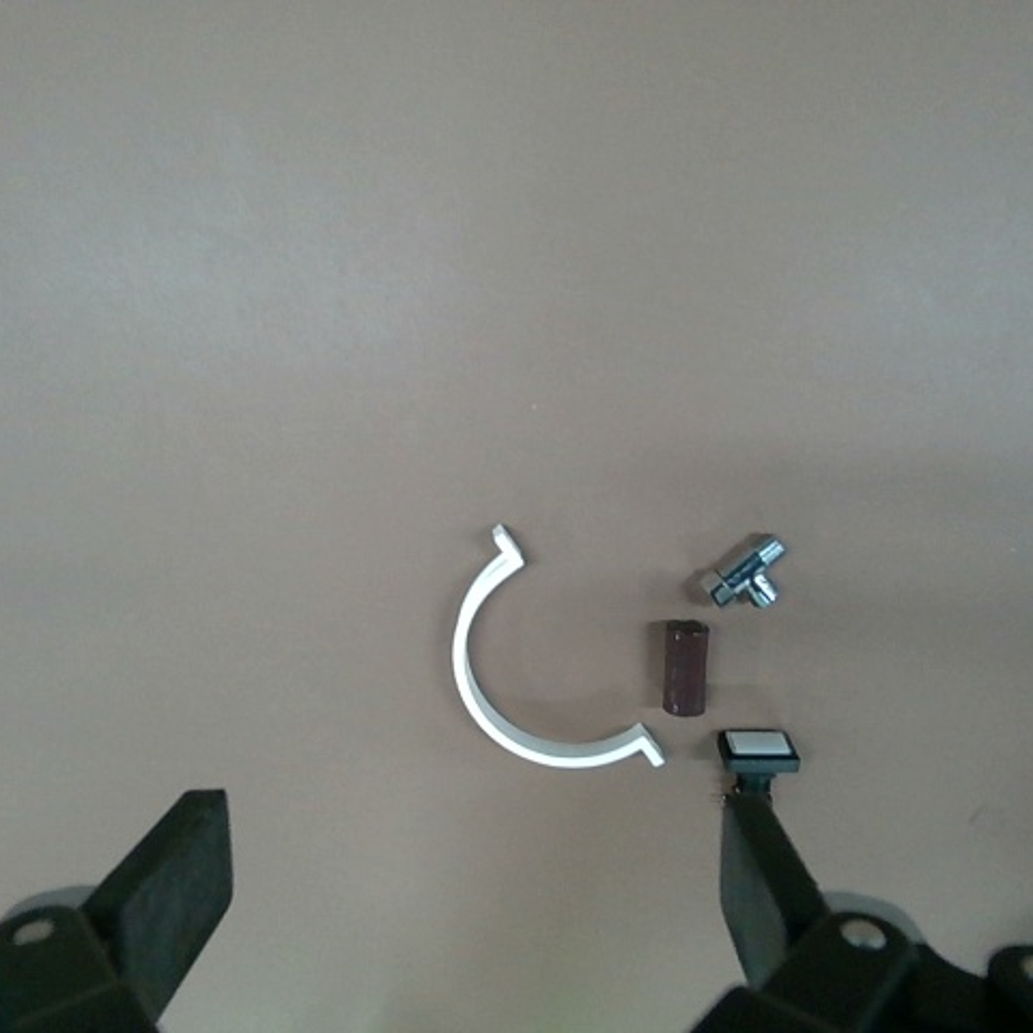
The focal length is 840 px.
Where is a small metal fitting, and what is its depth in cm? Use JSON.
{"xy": [739, 579], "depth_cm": 55.5}
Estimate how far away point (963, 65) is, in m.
0.51
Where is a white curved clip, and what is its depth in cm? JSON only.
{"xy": [556, 754], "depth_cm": 58.0}
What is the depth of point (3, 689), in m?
0.59
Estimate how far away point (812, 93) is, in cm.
51.4
